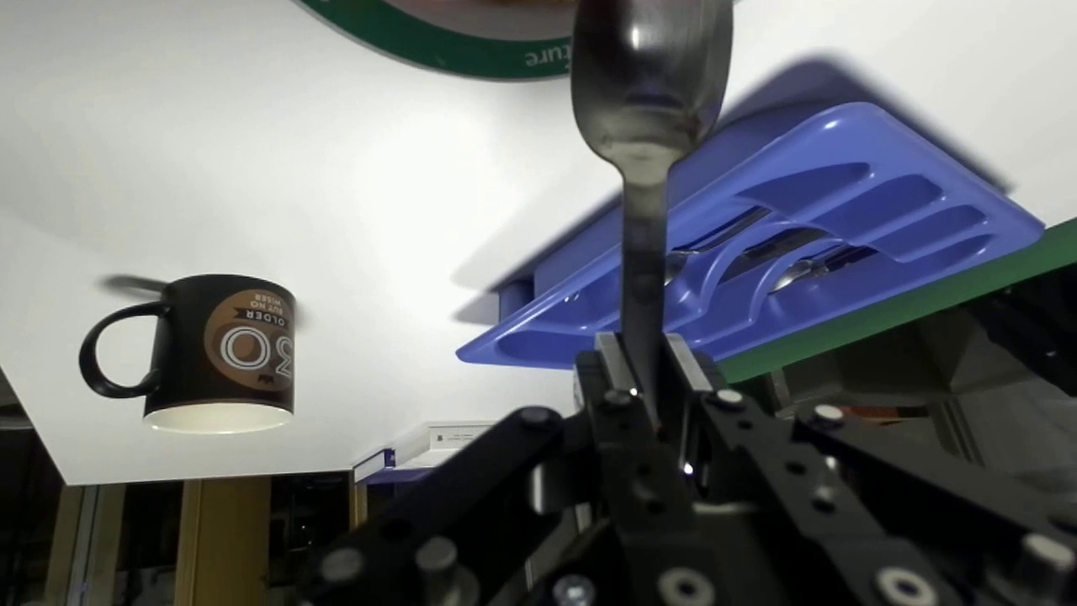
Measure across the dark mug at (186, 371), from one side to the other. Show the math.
Actual span ~ 10.4 cm
Edges: (186, 278), (186, 432)
Span in pixels = 432 - 278 = 154 px
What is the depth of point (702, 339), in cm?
51.7
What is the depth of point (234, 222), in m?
0.333
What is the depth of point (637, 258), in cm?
15.6
